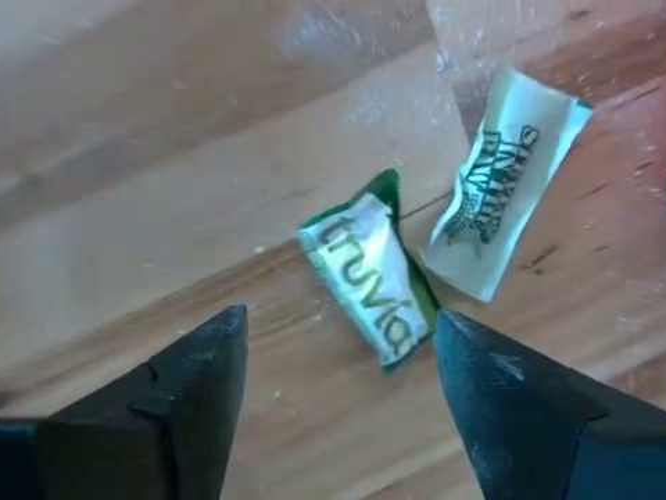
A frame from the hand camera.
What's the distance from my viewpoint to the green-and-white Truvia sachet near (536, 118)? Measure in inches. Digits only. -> 4.9
